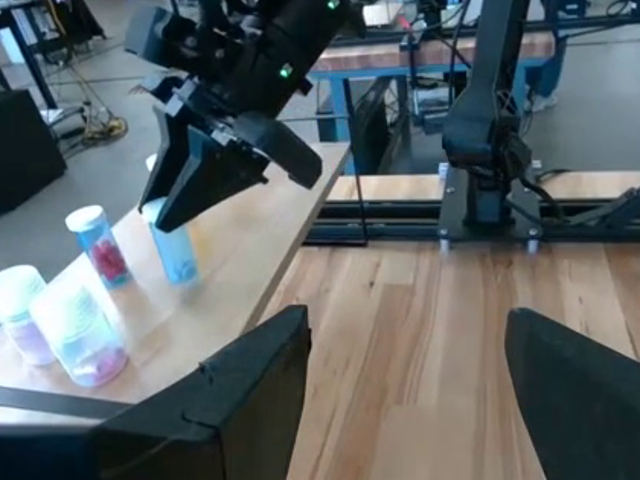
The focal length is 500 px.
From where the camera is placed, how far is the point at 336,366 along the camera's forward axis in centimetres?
48.6

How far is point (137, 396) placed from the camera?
30.3 cm

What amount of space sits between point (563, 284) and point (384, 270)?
8.05 inches

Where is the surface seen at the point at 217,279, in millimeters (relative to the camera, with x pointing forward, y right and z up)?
(390, -78, -31)

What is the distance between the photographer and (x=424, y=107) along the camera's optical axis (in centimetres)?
262.7

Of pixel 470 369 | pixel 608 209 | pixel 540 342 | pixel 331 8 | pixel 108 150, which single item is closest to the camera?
pixel 540 342

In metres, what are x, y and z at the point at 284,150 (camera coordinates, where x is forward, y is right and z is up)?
(0.332, -0.023, 0.059)

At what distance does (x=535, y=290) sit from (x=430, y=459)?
23.3 centimetres

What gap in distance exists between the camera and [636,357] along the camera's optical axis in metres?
0.419

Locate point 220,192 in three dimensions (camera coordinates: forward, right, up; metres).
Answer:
(0.352, -0.068, 0.033)

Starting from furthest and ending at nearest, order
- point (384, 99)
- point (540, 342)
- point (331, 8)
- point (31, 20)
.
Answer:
point (31, 20) → point (384, 99) → point (331, 8) → point (540, 342)

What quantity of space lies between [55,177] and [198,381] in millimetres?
3781

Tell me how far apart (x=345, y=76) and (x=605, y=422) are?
161.4cm

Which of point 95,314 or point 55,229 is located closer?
point 95,314

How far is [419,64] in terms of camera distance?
4.925 ft

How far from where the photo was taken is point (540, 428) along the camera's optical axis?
0.281 ft

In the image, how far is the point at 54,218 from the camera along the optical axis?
294.2 cm

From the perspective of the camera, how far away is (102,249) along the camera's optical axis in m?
0.394

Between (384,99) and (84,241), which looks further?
(384,99)

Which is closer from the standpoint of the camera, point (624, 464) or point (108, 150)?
point (624, 464)

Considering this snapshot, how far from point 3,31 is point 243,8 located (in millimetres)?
4740

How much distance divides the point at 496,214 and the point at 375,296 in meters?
0.180

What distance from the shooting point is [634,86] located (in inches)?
122.09
